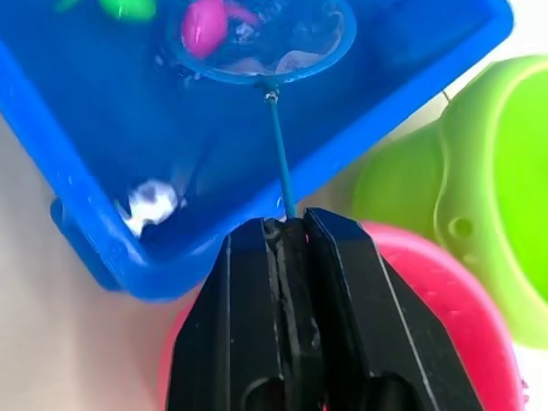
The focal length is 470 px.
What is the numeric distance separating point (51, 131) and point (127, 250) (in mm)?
42

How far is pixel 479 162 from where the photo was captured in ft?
0.574

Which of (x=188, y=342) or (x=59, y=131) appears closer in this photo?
(x=188, y=342)

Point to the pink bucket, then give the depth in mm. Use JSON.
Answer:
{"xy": [471, 324], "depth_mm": 177}

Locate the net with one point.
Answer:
(265,27)

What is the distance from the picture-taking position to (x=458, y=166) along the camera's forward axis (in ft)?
0.593

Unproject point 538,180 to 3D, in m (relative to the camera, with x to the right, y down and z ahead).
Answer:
(0.136, -0.013, 0.249)

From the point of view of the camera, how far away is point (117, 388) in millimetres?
183

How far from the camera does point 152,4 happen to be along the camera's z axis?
7.54 inches

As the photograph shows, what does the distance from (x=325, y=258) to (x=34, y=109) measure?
107 millimetres

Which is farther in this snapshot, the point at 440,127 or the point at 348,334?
the point at 440,127

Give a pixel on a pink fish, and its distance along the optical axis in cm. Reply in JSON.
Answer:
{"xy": [202, 21], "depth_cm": 18.6}

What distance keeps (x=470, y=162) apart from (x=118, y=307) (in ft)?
0.476

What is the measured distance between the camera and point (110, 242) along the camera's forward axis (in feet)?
0.487

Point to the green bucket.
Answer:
(543, 203)

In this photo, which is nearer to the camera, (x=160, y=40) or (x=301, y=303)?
(x=301, y=303)

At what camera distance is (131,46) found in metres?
0.193

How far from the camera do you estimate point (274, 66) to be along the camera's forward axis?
19.1cm

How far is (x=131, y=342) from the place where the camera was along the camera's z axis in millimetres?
188

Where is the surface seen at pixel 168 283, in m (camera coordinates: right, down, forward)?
(-0.035, 0.026, 0.156)
